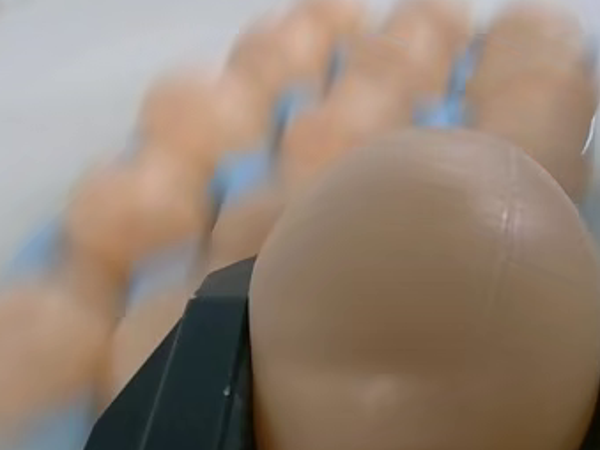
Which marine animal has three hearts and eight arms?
The octopus
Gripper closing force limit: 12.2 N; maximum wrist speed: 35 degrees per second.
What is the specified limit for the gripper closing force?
12.2 N
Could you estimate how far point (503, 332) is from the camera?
6.4 cm
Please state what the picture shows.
The picture shows a close view of a tan, egg-like object next to a dark gripper part, with rows of similar objects blurred in the background.
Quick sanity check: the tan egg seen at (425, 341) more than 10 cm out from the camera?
No
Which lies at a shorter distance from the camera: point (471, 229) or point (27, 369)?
Point (471, 229)
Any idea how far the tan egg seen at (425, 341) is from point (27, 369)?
11.7 cm
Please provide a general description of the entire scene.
A smooth, tan, rounded object resembling an egg fills much of the foreground beside a dark, angular part that is probably the gripper. Behind it, several rows of similar rounded objects appear blurred, with patches of blue between them and a pale surface beyond.
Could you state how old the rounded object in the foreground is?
Its age cannot be determined from the photo.
